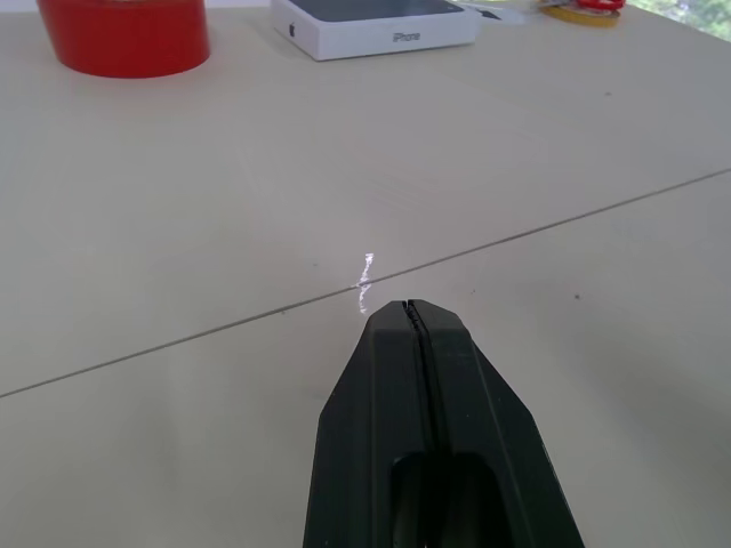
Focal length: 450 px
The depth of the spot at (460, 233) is 21 cm.
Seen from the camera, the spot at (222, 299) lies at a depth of 16 cm.
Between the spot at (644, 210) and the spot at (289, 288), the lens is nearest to the spot at (289, 288).
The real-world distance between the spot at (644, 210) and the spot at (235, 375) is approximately 22 cm.
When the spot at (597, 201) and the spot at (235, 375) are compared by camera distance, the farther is the spot at (597, 201).
